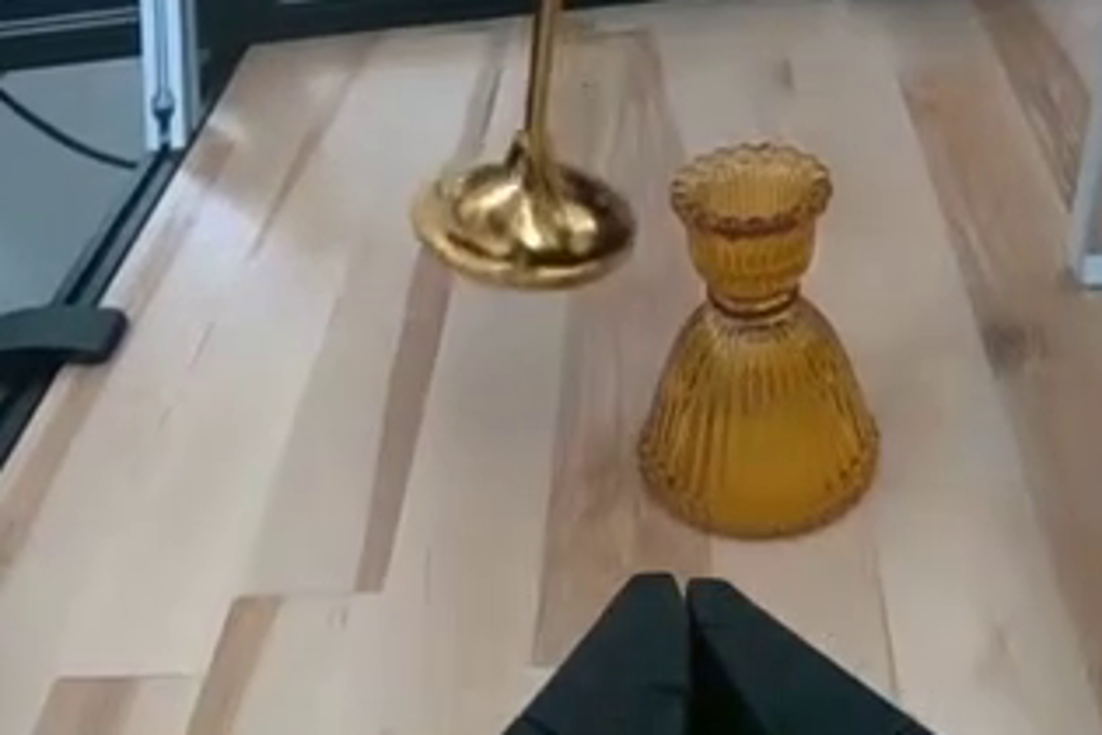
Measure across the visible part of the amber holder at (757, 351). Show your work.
Physical size ≈ 10.2 cm
Opposite edges: (704, 154), (776, 536)
Apparent size = √((776 - 704)² + (536 - 154)²) = 389 px
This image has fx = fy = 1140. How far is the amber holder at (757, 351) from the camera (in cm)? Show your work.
Depth = focal length × physical size / apparent size = 1140 × 10.2 / 389 = 29.9 cm
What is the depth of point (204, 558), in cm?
32.8
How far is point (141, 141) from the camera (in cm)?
52.6
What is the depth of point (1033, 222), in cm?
39.4
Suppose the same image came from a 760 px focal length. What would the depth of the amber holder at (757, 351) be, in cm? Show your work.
Depth = focal length × physical size / apparent size = 760 × 10.2 / 389 = 19.9 cm
